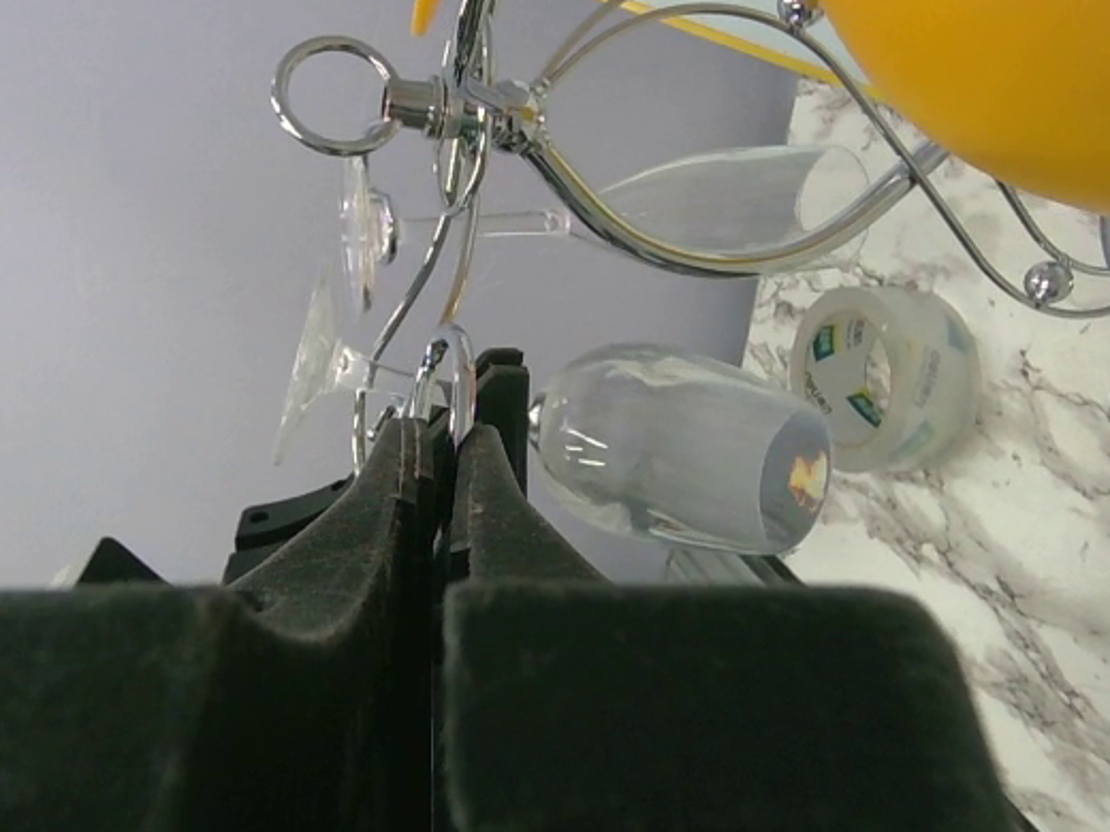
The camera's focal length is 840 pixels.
How wide should I open the fingers to get around the tape roll? Answer in millimeters. No need to be exact.

The tape roll is roughly 113 millimeters across.

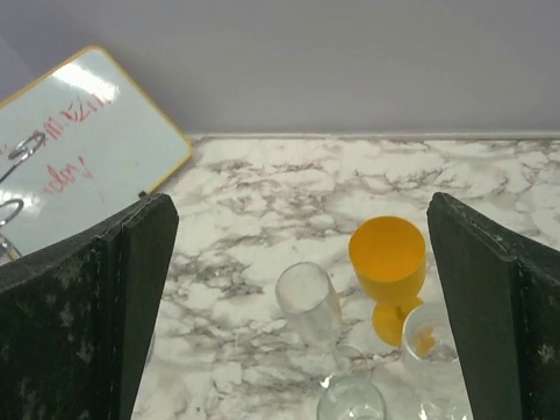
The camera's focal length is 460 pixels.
How wide should I open the fingers to get around the yellow plastic goblet? Answer in millimeters. No need to be exact.

The yellow plastic goblet is roughly 68 millimeters across.

